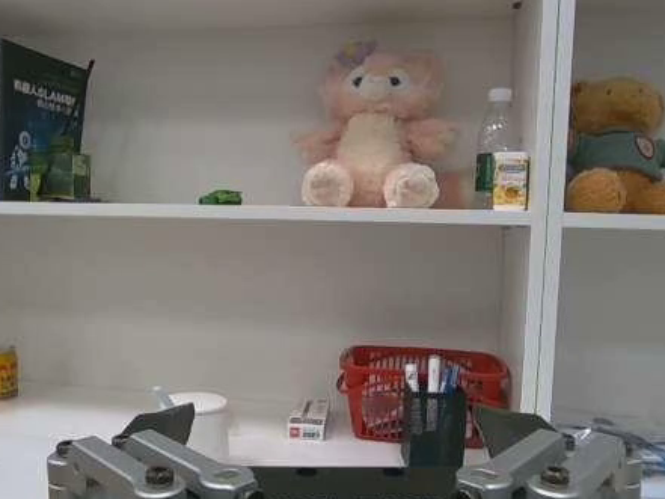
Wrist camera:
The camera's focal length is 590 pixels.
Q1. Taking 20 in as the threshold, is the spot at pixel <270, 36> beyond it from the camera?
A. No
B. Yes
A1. B. Yes

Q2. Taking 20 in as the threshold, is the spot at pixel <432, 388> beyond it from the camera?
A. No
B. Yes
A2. B. Yes

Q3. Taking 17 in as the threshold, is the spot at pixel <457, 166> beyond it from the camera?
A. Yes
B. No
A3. A. Yes

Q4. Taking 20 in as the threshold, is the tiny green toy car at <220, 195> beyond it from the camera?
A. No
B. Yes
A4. B. Yes

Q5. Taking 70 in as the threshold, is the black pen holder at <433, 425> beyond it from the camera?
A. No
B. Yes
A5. A. No

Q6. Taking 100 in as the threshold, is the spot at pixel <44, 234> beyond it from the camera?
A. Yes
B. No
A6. B. No

